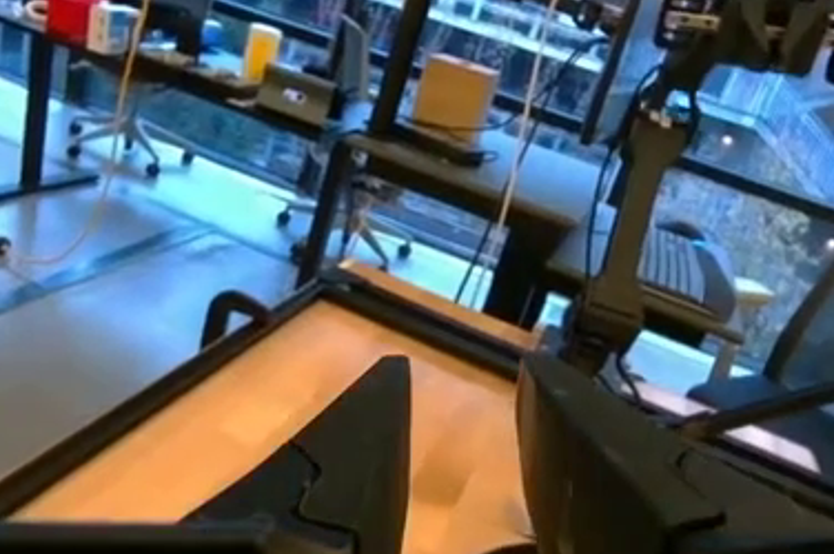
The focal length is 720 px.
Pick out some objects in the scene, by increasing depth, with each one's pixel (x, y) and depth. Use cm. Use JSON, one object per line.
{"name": "black desk", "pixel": [553, 193], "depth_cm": 133.2}
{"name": "yellow cup", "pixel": [262, 47], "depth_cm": 222.8}

